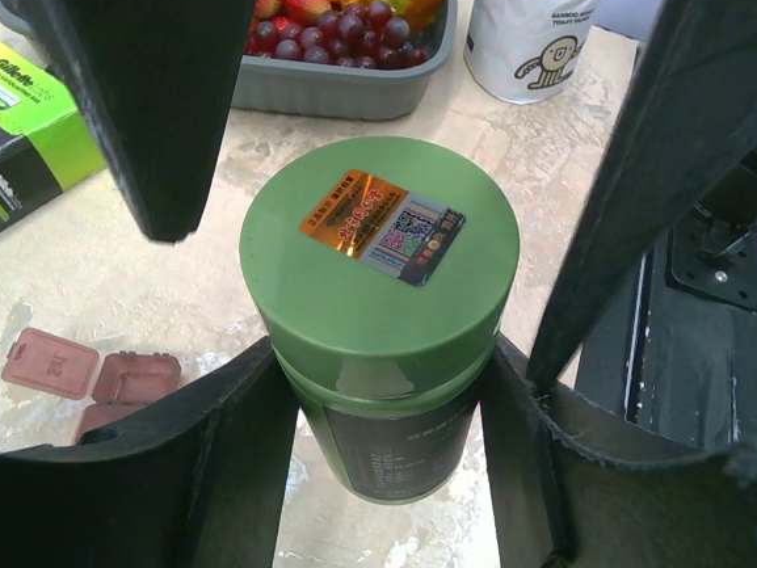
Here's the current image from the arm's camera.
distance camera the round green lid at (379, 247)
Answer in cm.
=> 8.9 centimetres or so.
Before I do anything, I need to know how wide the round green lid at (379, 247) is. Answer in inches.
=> Close to 1.8 inches.
